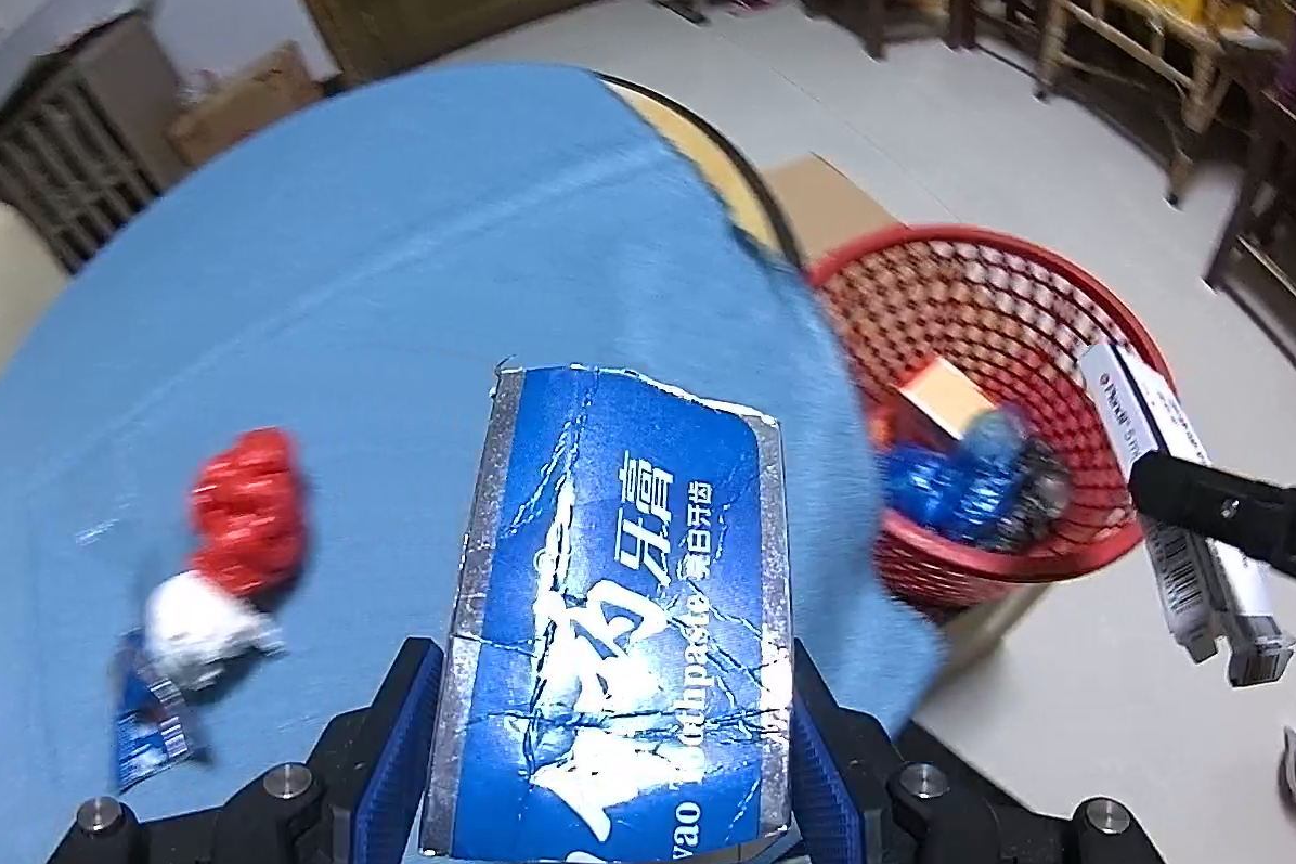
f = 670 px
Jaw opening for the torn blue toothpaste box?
54 millimeters
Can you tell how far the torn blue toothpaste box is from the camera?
97 millimeters
